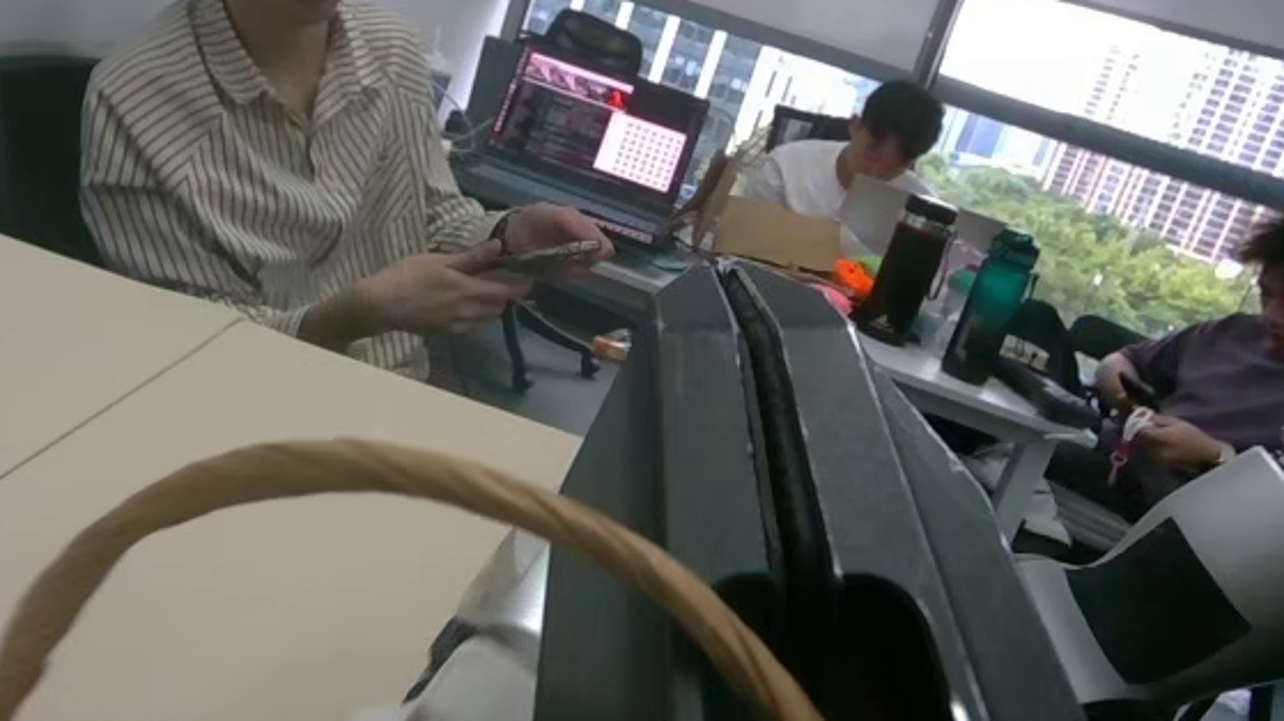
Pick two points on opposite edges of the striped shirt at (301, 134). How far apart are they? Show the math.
Actual size ≈ 40.3 cm
Edges: (96, 236), (425, 73)
Apparent size = √((425 - 96)² + (236 - 73)²) = 367 px
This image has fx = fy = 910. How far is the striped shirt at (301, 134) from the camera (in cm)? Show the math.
Depth = focal length × actual size / apparent size = 910 × 40.3 / 367 = 99.9 cm
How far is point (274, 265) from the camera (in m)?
0.968
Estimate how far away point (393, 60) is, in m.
1.074
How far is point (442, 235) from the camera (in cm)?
114.6
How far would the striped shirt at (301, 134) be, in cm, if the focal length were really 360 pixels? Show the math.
Depth = focal length × actual size / apparent size = 360 × 40.3 / 367 = 39.5 cm
